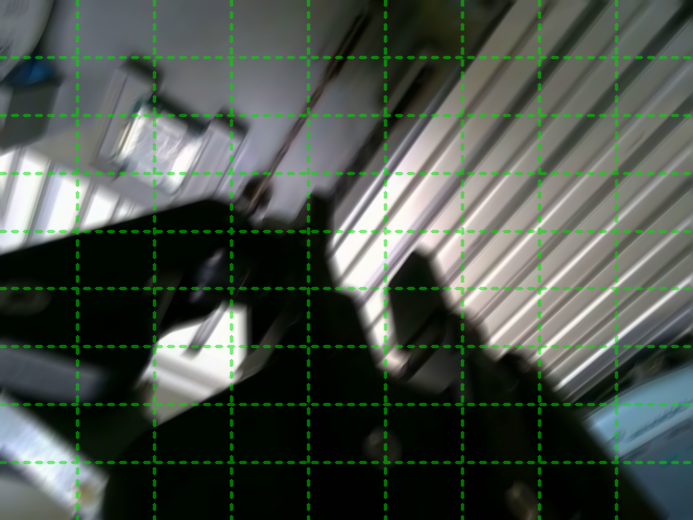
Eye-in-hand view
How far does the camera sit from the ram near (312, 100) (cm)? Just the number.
21.6
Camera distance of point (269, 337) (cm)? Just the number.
10.0
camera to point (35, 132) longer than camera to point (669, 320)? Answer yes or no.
No.
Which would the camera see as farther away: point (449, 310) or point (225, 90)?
point (225, 90)
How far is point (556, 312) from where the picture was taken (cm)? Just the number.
30.0
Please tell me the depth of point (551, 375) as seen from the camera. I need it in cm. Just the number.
33.1
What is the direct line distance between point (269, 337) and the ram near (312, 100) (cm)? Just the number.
15.2
